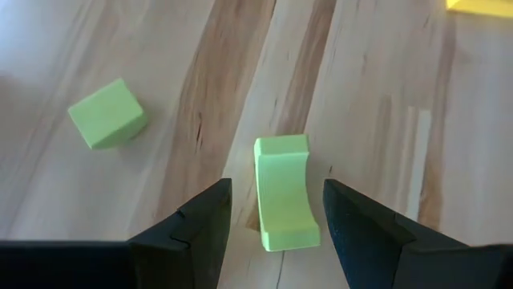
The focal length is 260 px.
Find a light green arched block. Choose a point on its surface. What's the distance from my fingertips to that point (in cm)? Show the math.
Where the fingertips would meet: pixel (282, 192), depth ≈ 11.0 cm
Light green arched block: pixel (282, 193), depth ≈ 14.5 cm
Forward = object depth − fingertip depth = 14.5 − 11.0 = 3.5 cm
Right of the fingertips ≈ 0.3 cm
Down from the fingertips ≈ 0.7 cm
Distance = √(forward² + right² + down²) = √(3.5² + 0.3² + 0.7²) = 3.6 cm
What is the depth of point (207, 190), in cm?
9.1
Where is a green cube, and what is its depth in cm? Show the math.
Location: (107, 114)
Edges: (81, 134), (137, 100)
Size in pixels = √((137 − 81)² + (134 − 100)²) = 66 px
Actual size ≈ 3.7 cm
Depth = focal length × actual size ÷ size in pixels = 260 × 3.7 ÷ 66 = 14.6 cm
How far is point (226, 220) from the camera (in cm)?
9.1
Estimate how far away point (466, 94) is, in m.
0.20
